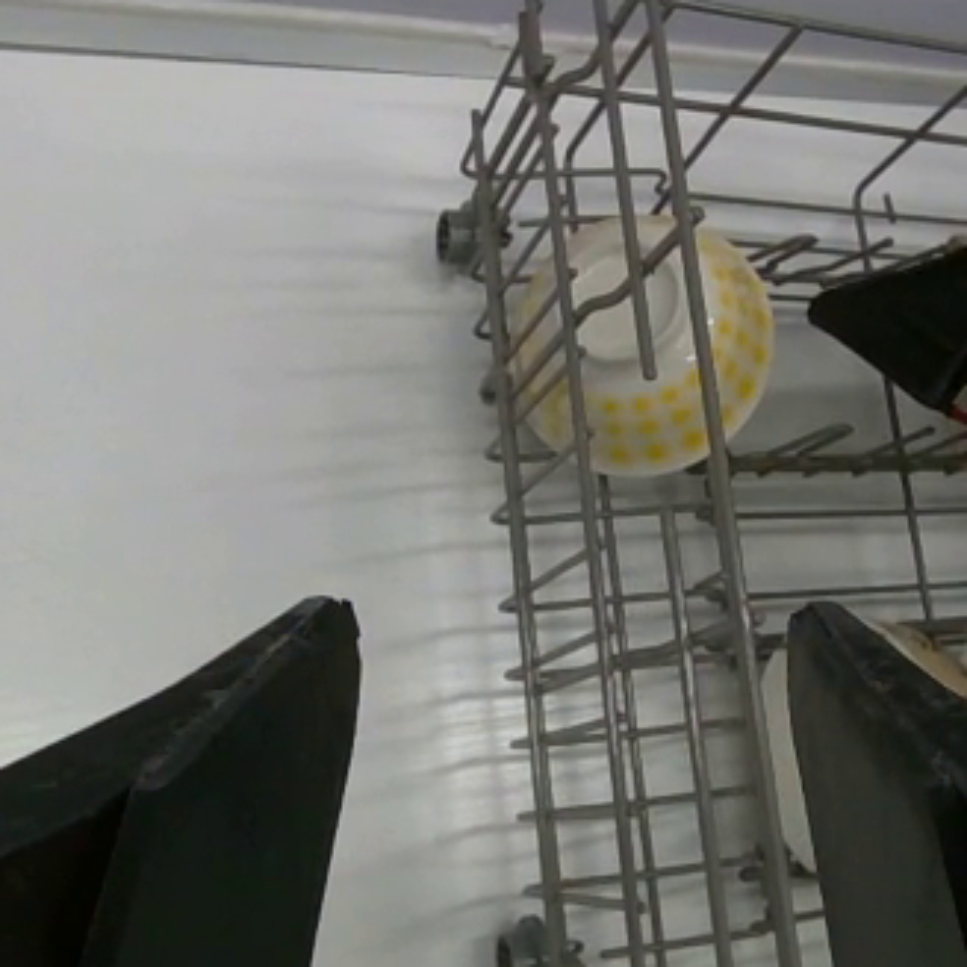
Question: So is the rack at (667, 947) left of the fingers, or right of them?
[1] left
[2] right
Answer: [2]

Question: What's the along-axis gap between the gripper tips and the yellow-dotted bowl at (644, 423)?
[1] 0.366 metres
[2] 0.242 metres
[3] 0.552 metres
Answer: [2]

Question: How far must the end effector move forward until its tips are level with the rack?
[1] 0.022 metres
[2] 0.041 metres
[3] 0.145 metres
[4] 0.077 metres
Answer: [4]

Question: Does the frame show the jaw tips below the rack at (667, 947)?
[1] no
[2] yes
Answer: [1]

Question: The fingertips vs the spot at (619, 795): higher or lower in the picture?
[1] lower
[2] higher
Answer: [2]

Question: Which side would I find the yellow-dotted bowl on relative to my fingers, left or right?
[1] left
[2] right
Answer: [2]

